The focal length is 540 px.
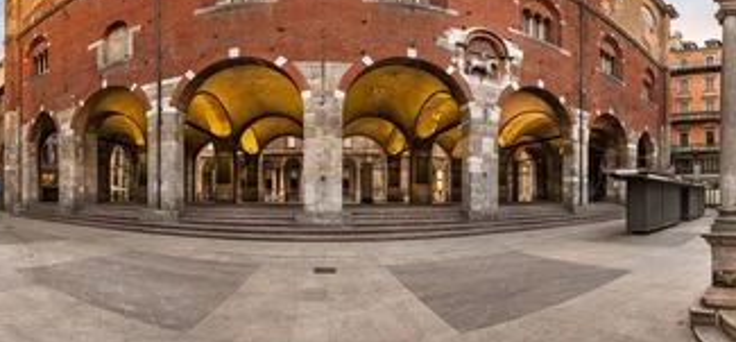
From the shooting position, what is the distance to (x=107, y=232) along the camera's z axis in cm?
1695

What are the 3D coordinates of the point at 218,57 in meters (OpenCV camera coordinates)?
(-5.13, -3.88, 17.93)

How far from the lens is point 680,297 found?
7.89 m

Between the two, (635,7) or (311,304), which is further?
(635,7)

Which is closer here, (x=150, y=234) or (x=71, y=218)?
(x=150, y=234)

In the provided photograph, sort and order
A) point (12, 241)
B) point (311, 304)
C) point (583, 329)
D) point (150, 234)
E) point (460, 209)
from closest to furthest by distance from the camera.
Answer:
point (583, 329), point (311, 304), point (12, 241), point (150, 234), point (460, 209)

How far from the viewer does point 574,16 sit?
23190 millimetres

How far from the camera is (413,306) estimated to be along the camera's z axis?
780cm

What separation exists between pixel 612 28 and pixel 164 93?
20.3 metres

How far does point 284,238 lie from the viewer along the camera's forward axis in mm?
15360

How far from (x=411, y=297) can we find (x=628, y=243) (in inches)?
331

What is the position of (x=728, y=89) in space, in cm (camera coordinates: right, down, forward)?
(591, -138, 933)

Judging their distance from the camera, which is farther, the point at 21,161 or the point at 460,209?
the point at 21,161

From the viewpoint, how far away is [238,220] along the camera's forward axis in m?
16.8

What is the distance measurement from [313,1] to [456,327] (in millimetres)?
13402

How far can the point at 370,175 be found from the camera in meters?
45.0

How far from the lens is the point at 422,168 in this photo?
29847 mm

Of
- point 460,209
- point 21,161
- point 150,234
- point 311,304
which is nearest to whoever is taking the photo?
point 311,304

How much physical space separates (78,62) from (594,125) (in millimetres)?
23859

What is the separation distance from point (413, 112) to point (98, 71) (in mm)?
14293

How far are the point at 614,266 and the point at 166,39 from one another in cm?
1578

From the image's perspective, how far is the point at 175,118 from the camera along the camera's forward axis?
18.6 m

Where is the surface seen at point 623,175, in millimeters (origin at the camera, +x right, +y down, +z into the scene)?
(7289, 73, 16184)
